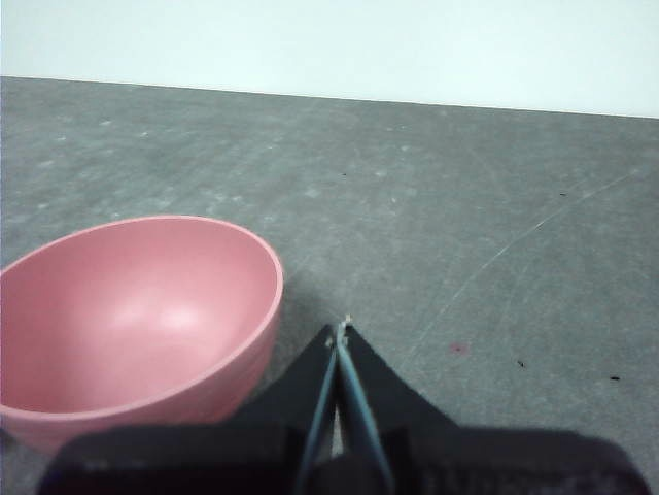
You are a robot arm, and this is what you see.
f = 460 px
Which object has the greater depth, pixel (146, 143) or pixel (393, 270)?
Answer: pixel (146, 143)
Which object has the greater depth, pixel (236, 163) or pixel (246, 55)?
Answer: pixel (246, 55)
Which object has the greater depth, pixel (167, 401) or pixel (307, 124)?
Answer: pixel (307, 124)
